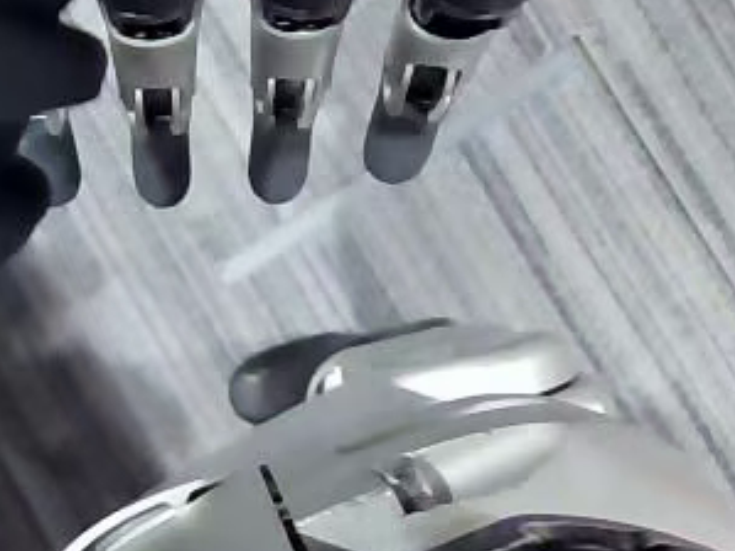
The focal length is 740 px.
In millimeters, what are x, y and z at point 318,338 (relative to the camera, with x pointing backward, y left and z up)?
(-567, 37, -47)

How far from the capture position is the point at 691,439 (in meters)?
0.579

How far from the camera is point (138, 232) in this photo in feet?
1.837

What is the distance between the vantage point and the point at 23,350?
548 millimetres

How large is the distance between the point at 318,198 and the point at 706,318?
282mm

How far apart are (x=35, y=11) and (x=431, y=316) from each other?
1.724 ft

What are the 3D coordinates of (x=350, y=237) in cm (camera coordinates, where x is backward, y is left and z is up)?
(-56.9, 1.4, 2.8)

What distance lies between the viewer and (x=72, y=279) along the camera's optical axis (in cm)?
55.4

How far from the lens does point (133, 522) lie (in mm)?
133

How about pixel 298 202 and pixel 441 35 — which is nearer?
pixel 441 35

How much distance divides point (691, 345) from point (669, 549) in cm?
47.7

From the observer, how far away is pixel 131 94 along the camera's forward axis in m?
0.170

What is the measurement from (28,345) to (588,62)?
1.510 feet

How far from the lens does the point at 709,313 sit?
0.584m

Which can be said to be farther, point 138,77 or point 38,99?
point 138,77

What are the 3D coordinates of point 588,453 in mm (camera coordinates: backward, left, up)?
(-165, -45, -37)

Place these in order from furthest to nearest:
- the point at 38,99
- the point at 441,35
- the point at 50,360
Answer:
the point at 50,360
the point at 441,35
the point at 38,99

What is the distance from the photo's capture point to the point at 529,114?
58.2 cm

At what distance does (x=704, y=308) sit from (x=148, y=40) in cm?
51.6

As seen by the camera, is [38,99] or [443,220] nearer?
[38,99]

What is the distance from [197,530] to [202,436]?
0.443 meters

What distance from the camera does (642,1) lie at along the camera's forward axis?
0.592 m

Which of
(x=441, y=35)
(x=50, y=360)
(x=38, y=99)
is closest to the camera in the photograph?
(x=38, y=99)
